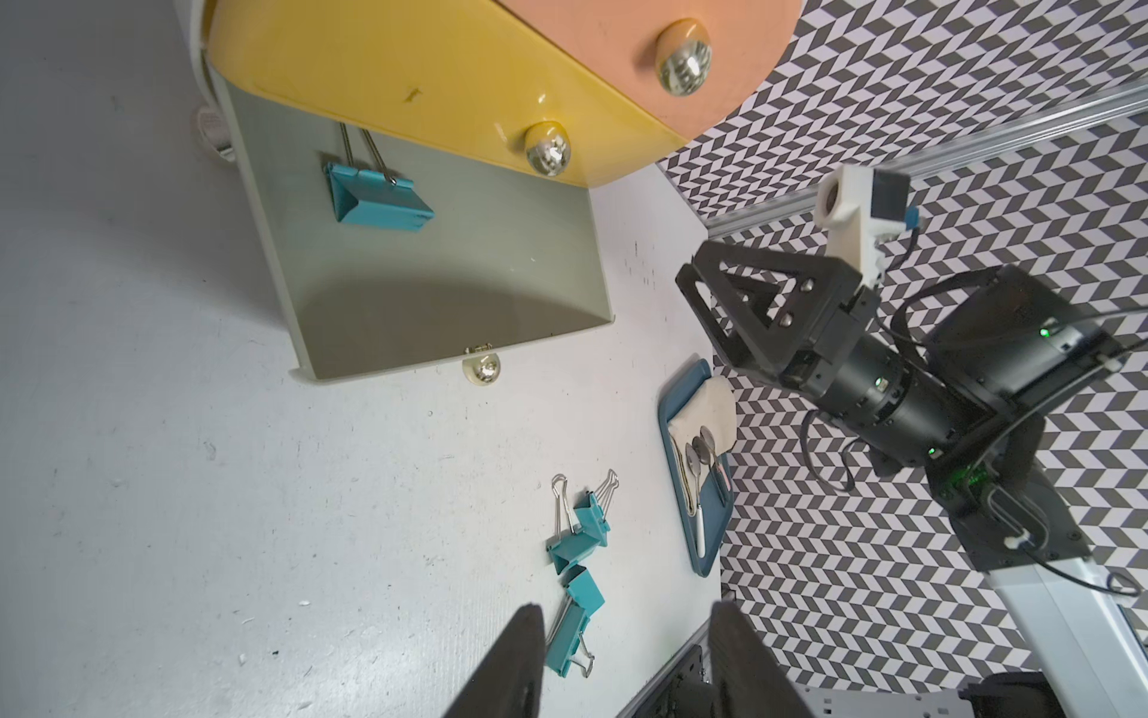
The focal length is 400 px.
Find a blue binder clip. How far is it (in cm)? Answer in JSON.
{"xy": [376, 200], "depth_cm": 22.6}
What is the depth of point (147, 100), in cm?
18.2
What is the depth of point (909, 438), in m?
0.264
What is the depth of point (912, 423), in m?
0.259
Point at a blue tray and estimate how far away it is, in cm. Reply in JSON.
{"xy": [675, 397], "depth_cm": 63.8}
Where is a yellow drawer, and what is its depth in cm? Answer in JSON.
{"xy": [440, 73], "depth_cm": 14.4}
